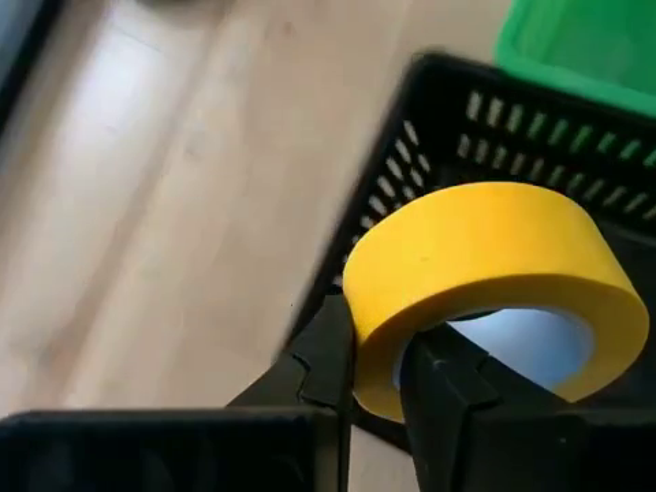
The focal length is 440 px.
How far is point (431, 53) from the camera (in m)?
0.14
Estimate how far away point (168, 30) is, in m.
0.23
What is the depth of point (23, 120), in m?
0.24
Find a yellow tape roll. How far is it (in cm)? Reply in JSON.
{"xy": [492, 274], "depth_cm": 7.7}
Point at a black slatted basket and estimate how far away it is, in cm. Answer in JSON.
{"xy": [447, 130], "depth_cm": 16.4}
